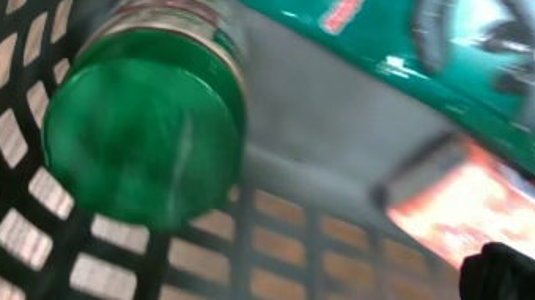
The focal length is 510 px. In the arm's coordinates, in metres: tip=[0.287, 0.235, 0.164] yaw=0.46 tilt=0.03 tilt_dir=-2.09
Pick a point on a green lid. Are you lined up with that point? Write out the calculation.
Green lid: at (145, 113)
Where the gripper would land: (236, 88)
Offset right in the picture ≈ -0.028 m
Offset up in the picture ≈ -0.004 m
Picture right, in the arm's axes = (cos(yaw), sin(yaw)) = (cos(0.46), sin(0.46)) = (0.896, 0.444)
Picture up, in the arm's axes = (-sin(yaw), cos(yaw)) = (-0.444, 0.896)
Move = offset right * picture right + offset up * picture up = -0.028 * (0.896, 0.444) + (-0.004) * (-0.444, 0.896) = (-0.023, -0.016) m
Goal = tip + move = (0.287, 0.235) + (-0.023, -0.016) = (0.264, 0.219) m
Distance to move = sqrt((-0.023)^2 + (-0.016)^2) = 0.028 m
Lined up (within 0.02 m)? 0.028 >= 0.02, so no
